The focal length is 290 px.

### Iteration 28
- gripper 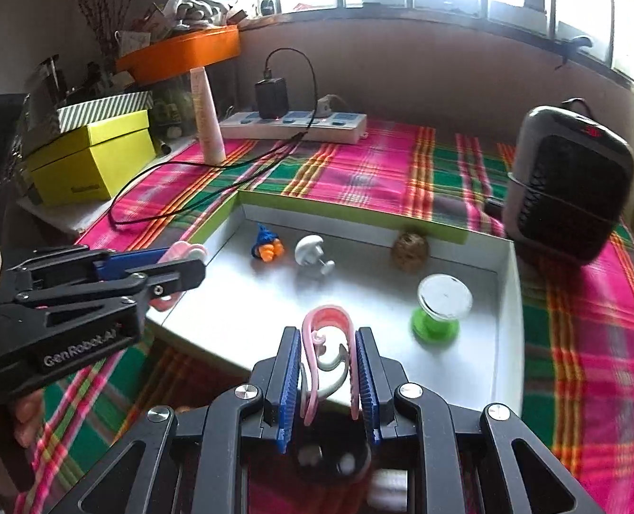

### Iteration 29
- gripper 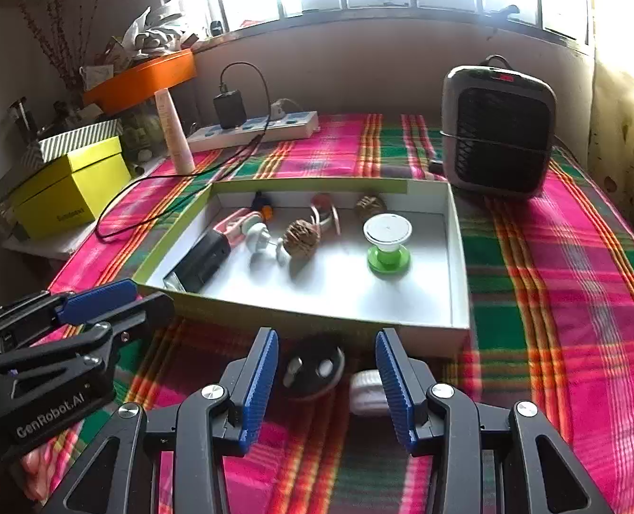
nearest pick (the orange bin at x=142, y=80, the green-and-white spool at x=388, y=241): The green-and-white spool.
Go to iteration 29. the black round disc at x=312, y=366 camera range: 146 millimeters.
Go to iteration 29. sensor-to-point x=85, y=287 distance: 263 millimeters.
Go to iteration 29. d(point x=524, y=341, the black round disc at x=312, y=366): 139 millimeters.
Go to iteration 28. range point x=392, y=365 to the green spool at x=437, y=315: 76 millimeters.
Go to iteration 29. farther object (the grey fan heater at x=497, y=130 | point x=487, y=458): The grey fan heater at x=497, y=130.
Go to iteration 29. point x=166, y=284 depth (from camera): 201 millimeters.
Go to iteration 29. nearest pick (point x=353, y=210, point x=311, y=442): Point x=311, y=442.
